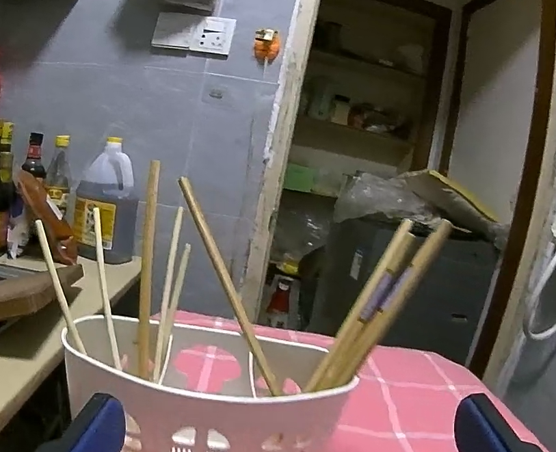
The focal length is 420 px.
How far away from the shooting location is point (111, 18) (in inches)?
32.42

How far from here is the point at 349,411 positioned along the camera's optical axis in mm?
416

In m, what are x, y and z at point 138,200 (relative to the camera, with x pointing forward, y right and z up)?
(0.833, -0.286, 0.057)

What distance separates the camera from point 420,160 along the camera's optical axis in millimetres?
2141

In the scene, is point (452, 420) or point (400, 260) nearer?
point (400, 260)

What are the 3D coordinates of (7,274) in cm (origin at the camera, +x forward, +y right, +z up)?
(63.1, -48.1, -7.0)

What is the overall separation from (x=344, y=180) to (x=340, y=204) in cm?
70.1

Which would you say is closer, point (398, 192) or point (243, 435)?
point (243, 435)

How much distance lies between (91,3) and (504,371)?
4.641 ft

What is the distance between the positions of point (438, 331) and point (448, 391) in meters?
0.955

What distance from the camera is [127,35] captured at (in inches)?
32.75

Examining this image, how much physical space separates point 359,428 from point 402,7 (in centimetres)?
227.0

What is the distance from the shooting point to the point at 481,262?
4.492 ft

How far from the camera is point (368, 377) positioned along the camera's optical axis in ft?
1.611

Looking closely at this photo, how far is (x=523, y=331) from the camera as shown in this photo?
37.91 inches

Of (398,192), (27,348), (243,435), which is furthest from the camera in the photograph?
(398,192)

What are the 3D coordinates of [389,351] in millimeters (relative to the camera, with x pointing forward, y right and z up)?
(589, 166, -184)

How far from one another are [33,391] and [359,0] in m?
2.362

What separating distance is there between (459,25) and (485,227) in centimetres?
129.8

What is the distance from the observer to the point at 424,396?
471 mm

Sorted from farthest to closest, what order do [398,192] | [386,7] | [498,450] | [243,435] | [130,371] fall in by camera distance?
[386,7]
[398,192]
[130,371]
[243,435]
[498,450]

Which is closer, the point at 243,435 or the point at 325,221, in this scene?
the point at 243,435

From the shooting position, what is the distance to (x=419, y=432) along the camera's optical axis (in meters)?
0.398
